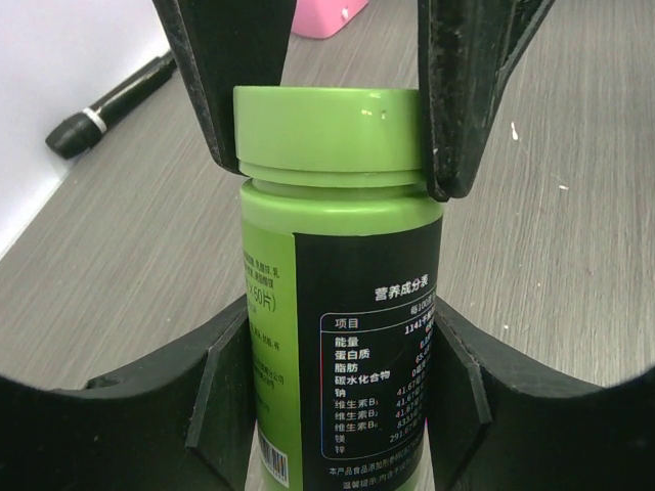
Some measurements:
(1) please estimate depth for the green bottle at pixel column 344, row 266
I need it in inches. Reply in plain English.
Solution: The distance from the camera to the green bottle at pixel column 344, row 266 comes out to 3.5 inches.
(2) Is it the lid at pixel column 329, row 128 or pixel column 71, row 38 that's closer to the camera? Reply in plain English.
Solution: In this photo, of the lid at pixel column 329, row 128 and pixel column 71, row 38, the one closer to the camera is the lid at pixel column 329, row 128.
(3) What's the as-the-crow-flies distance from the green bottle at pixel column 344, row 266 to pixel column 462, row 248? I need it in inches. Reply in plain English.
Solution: The distance from the green bottle at pixel column 344, row 266 to pixel column 462, row 248 is 13.5 inches.
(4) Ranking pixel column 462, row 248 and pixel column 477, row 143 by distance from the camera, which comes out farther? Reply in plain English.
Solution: Of pixel column 462, row 248 and pixel column 477, row 143, the one sitting further away is pixel column 462, row 248.
